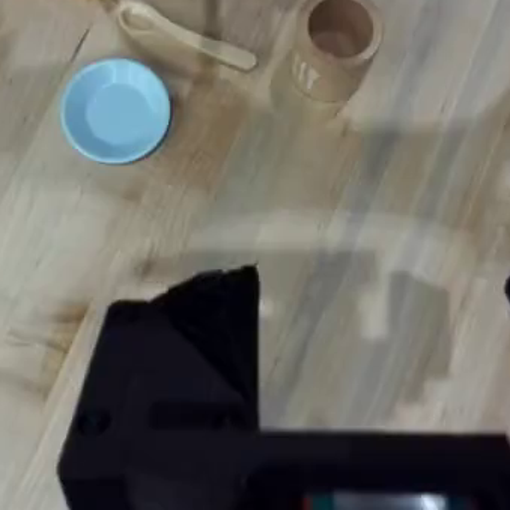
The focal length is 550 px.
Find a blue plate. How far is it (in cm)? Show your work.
Location: (116, 104)
Opposite edges: (62, 111), (169, 111)
Apparent size = 169 − 62 = 107 px
Physical size ≈ 7.7 cm
Depth = focal length × physical size / apparent size = 550 × 7.7 / 107 = 39.6 cm
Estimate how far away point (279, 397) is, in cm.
39.0
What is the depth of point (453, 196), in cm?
41.3
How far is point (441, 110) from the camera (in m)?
0.420
